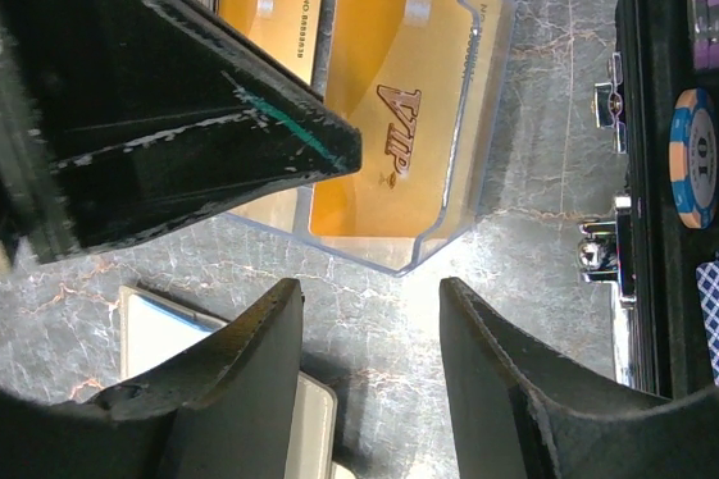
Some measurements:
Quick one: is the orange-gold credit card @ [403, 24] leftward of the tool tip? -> No
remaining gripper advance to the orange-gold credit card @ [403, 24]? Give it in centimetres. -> 9.6cm.
